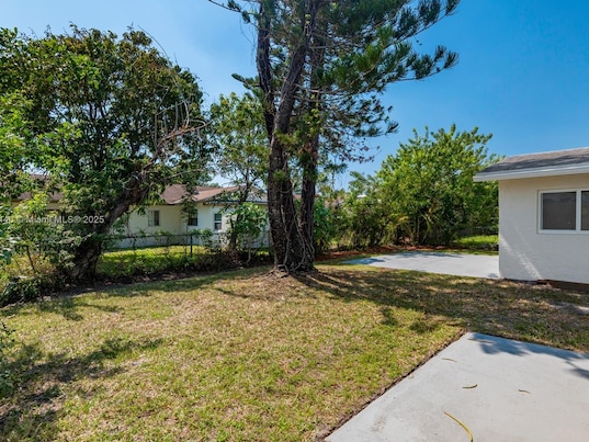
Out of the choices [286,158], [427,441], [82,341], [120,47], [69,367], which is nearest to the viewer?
[427,441]

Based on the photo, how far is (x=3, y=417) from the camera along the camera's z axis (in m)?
2.84

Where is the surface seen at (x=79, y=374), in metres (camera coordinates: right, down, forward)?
(-2.27, 1.63, 3.54)

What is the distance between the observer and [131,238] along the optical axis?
9.48 meters

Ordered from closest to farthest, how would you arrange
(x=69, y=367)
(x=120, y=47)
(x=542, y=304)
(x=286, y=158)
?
(x=69, y=367)
(x=542, y=304)
(x=286, y=158)
(x=120, y=47)

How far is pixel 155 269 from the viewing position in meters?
9.51

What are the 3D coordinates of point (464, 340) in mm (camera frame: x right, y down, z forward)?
(2262, 1587, 4072)

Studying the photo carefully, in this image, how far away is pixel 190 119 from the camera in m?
10.6

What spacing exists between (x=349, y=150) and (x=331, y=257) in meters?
5.11

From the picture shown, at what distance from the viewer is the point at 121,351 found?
408 cm

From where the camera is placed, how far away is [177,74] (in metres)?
10.7

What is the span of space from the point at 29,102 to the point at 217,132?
762cm

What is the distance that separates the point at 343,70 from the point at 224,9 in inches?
158

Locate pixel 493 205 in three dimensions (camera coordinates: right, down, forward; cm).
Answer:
(1072, -82, 1643)

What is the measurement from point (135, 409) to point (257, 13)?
8017 mm

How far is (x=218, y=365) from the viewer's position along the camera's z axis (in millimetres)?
3589

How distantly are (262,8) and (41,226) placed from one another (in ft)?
22.6

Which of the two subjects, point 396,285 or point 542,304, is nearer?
point 542,304

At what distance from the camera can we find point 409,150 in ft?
58.2

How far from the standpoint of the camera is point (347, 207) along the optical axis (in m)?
13.8

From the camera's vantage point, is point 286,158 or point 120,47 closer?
point 286,158

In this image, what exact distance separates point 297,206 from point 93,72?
6436 mm

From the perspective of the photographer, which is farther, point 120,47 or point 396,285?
point 120,47
